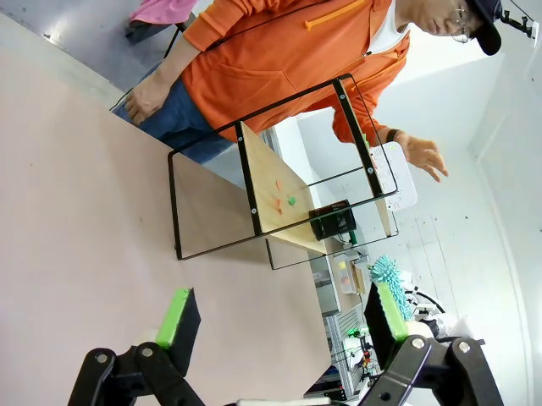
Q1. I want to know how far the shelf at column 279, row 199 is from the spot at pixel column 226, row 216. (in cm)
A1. Roughly 22.2 cm in a straight line.

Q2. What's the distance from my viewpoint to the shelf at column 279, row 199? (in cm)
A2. Approximately 55.4 cm.

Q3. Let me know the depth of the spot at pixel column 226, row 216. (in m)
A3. I'd estimate 0.734 m.

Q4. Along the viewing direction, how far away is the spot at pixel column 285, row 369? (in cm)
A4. Around 75.4 cm.

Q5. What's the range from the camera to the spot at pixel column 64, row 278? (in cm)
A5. Depth: 29.4 cm.

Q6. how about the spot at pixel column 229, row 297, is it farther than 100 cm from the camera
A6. no

